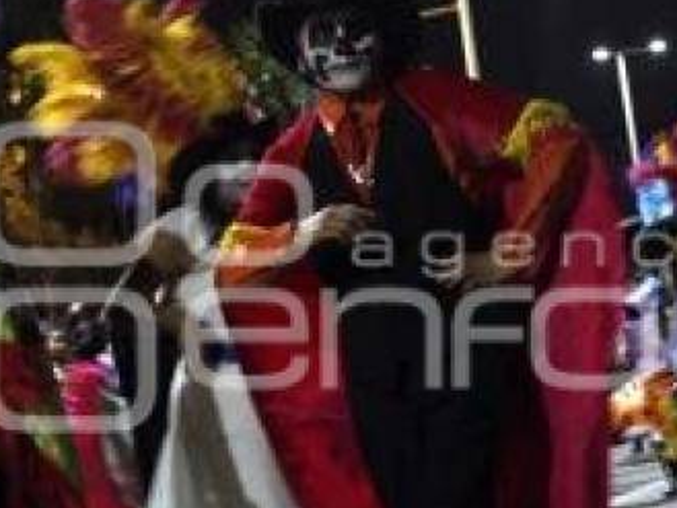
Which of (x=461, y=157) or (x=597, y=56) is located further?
(x=597, y=56)

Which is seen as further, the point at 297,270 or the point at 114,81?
the point at 114,81

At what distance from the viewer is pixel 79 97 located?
7064 millimetres

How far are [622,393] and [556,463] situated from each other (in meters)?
8.54

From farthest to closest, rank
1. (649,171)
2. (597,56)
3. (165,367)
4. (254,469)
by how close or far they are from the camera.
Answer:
(597,56) > (649,171) > (165,367) > (254,469)

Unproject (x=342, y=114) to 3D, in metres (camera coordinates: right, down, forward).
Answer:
(0.01, -0.33, 5.48)

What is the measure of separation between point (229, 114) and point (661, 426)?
6.76 meters

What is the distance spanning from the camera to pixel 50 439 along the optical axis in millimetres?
6074

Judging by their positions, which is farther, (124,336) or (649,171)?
(649,171)

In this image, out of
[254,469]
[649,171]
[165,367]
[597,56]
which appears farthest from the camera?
[597,56]

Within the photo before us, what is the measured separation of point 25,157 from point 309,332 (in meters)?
4.64

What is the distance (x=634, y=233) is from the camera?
14.0 meters

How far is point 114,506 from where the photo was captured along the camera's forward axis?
9.19 meters

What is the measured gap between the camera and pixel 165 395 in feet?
26.8

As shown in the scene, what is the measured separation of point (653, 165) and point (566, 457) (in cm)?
802

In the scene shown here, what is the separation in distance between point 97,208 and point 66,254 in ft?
0.73

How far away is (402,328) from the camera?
529 cm

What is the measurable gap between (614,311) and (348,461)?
31.7 inches

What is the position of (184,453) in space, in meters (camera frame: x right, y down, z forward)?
(-0.43, 0.56, 6.58)

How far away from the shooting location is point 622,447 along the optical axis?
19.3m

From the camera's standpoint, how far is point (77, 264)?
870 cm

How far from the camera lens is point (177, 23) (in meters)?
7.11

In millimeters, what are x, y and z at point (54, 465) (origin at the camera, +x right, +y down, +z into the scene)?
(-737, 551, 6097)
